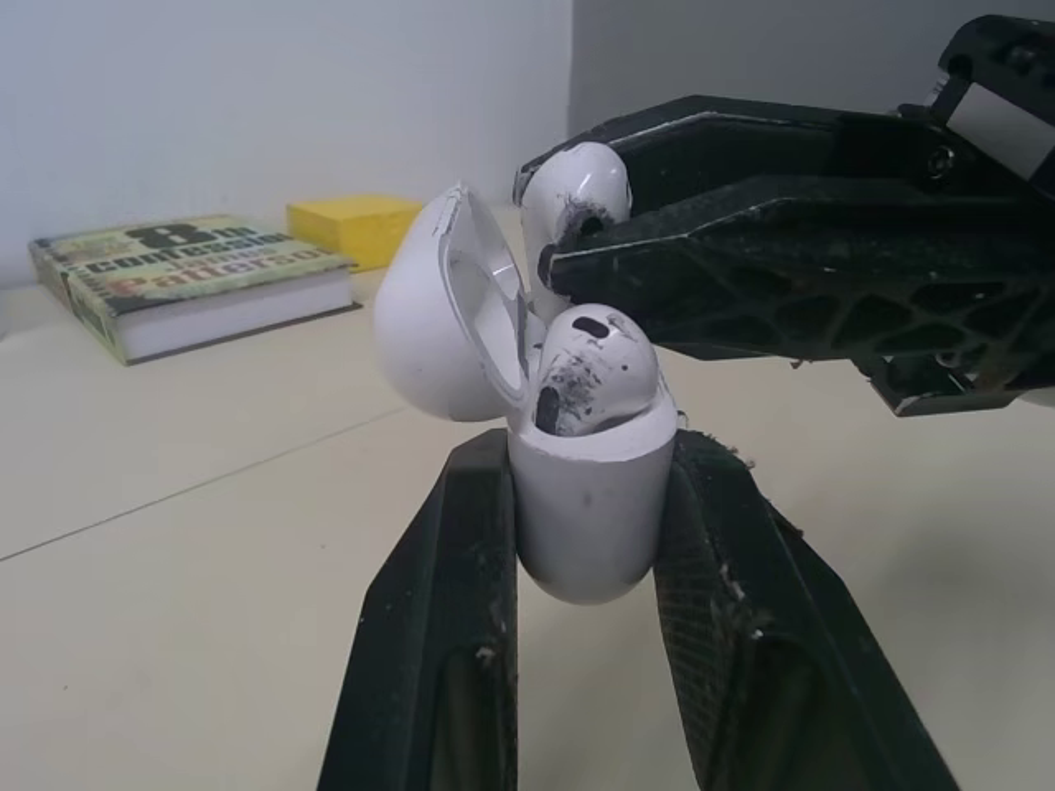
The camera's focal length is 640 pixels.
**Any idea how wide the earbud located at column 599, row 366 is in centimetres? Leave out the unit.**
1.4

